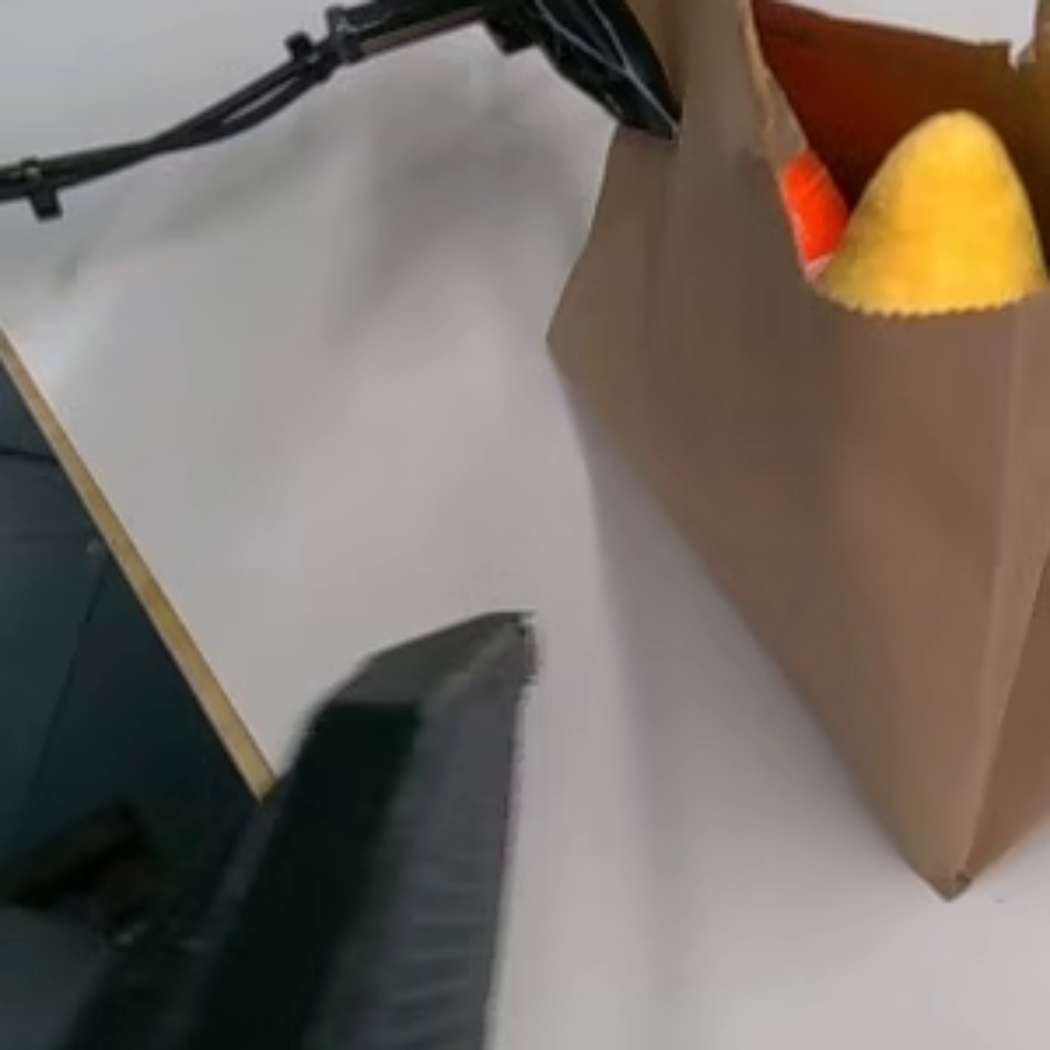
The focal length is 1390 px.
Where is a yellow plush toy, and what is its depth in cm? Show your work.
Location: (929, 218)
Edges: (842, 241), (1025, 195)
Apparent size = √((1025 - 842)² + (241 - 195)²) = 189 px
Real size ≈ 3.4 cm
Depth = focal length · real size / apparent size = 1390 · 3.4 / 189 = 25.0 cm
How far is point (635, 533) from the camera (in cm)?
33.8
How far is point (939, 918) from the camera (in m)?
0.264
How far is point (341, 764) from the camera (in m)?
0.073
